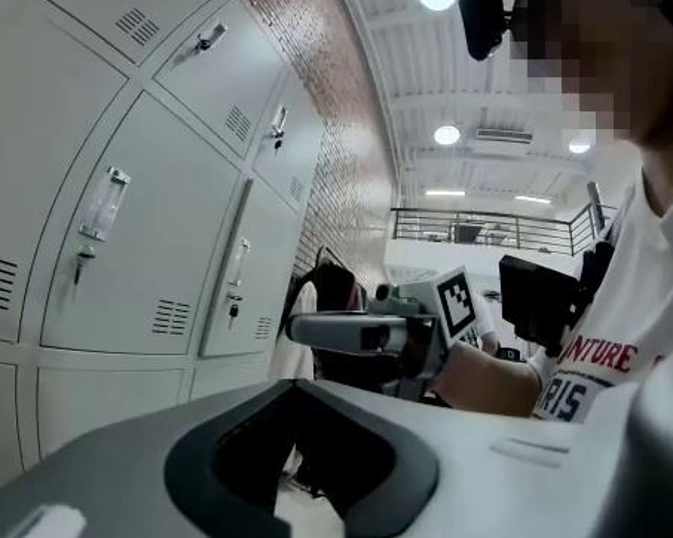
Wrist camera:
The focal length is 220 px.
<question>Distance from the lockers located at x=132, y=242 to the brick wall located at x=332, y=94?</question>
<answer>It comes to 247.3 cm.</answer>
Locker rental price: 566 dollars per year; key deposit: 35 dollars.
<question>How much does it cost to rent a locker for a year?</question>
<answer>Renting a locker costs 566 dollars per year.</answer>
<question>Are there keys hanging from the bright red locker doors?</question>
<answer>Keys do hang from the locker doors, but the doors are pale grey, not bright red.</answer>
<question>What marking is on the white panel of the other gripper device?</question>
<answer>It has a black and white square marker with a blocky, pixel-like pattern.</answer>
<question>what is distance of the lockers located at x=132, y=242 to the camera</question>
<answer>The depth is 25.3 cm.</answer>
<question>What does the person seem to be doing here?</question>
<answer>The person seems to be using hand-held grippers beside a bank of lockers, perhaps to open one or put something away.</answer>
